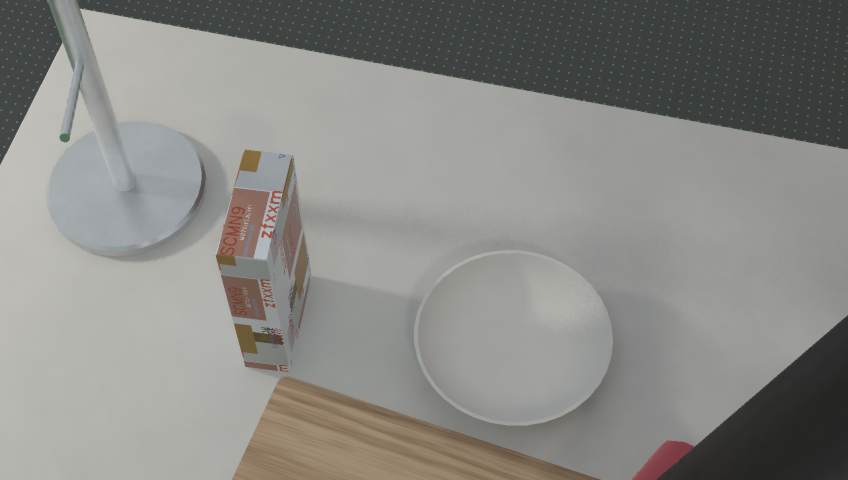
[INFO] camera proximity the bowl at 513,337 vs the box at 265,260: The box
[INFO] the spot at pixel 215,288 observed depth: 44 inches
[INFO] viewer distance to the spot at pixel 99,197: 45 inches
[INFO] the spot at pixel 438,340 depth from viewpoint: 42 inches
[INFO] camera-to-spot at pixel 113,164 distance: 44 inches
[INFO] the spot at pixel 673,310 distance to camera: 43 inches
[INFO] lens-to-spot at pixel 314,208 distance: 46 inches
